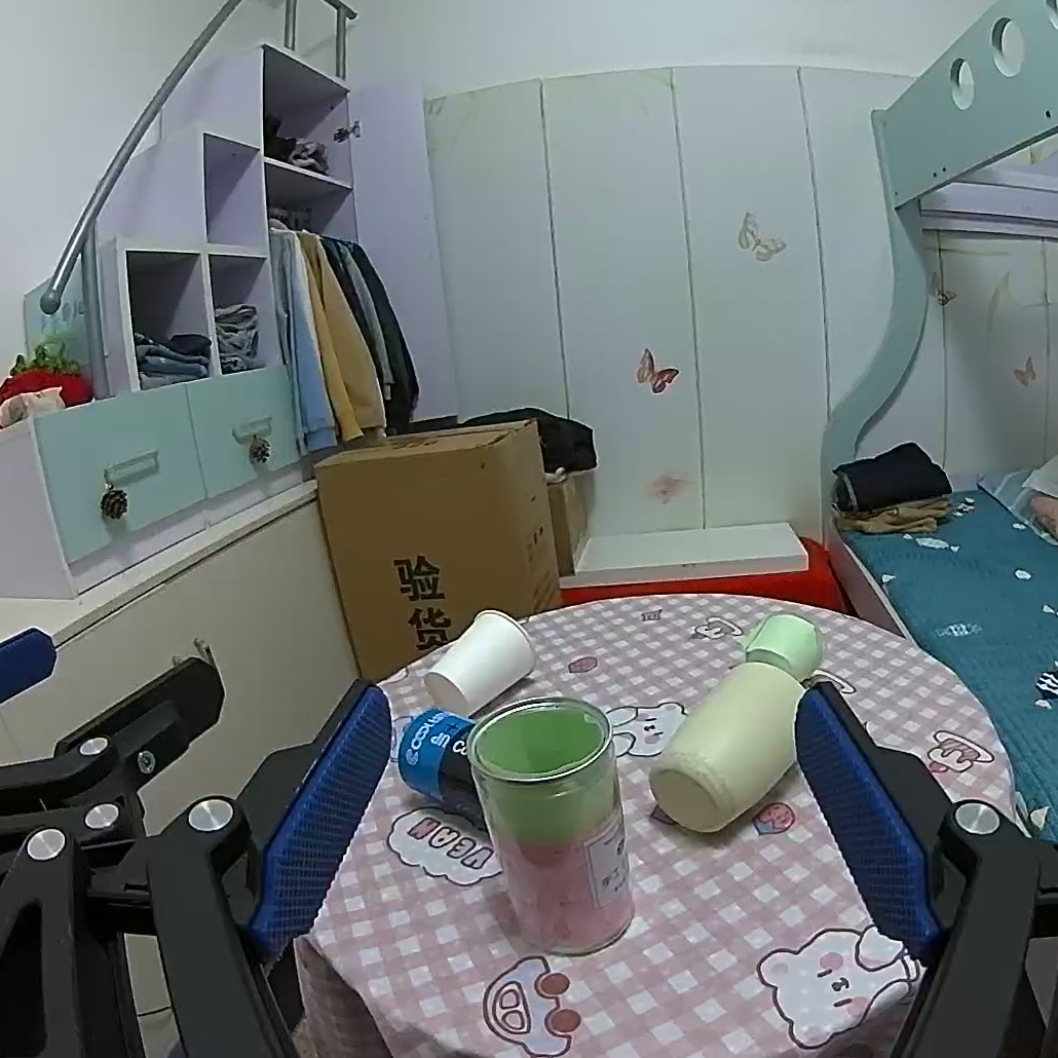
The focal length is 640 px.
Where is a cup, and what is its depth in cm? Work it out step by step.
Location: (494, 655)
Edges: (453, 643), (506, 689)
Apparent size = sqrt((506 - 453)**2 + (689 - 643)**2) = 70 px
Physical size ~ 6.1 cm
Distance from the camera = focal length * physical size / apparent size = 640 * 6.1 / 70 = 55.8 cm
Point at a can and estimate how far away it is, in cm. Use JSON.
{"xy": [574, 799], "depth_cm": 25.6}
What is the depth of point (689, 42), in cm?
150.7
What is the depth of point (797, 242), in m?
1.66
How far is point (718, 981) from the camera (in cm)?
25.5
